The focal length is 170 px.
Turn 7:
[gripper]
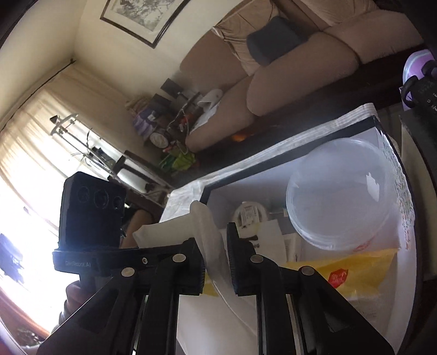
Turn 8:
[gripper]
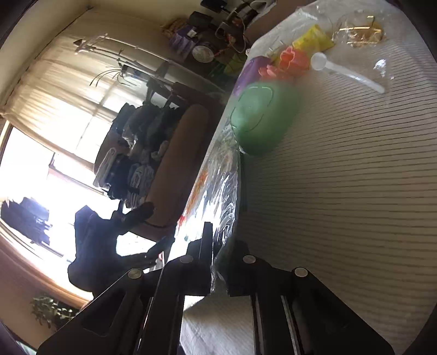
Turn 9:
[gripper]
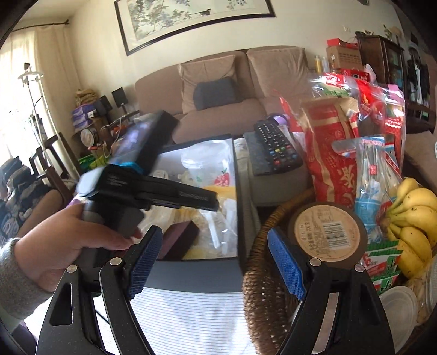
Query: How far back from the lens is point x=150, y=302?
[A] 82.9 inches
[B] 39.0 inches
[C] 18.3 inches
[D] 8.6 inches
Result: D
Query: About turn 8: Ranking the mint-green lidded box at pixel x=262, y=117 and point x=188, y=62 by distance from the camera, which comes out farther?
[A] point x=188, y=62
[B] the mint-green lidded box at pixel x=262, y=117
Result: A
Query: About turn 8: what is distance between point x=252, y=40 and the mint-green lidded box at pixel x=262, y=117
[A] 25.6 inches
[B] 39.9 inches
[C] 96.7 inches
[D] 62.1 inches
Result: B
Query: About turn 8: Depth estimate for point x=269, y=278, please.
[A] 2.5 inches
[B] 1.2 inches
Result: A
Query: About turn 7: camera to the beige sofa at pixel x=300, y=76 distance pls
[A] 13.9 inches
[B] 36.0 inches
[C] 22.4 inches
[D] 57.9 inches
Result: C
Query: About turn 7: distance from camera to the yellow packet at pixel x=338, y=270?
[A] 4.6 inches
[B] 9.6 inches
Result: A
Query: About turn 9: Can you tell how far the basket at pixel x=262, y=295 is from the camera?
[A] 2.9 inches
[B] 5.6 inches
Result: B
